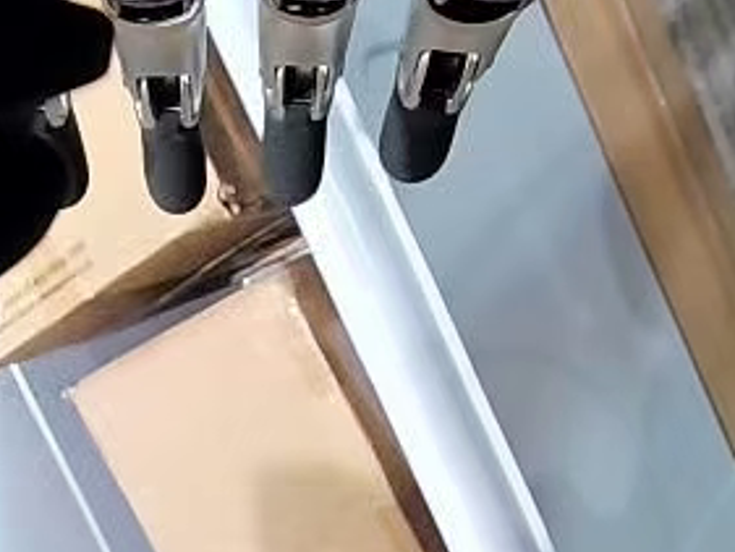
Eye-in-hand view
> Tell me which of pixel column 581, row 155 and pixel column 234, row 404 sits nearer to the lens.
pixel column 234, row 404
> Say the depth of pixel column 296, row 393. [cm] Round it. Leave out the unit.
35
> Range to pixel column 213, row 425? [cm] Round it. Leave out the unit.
38
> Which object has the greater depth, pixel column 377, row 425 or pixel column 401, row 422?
pixel column 377, row 425
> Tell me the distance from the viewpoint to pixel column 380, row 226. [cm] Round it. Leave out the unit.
25
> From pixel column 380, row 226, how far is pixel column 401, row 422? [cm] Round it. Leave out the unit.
6
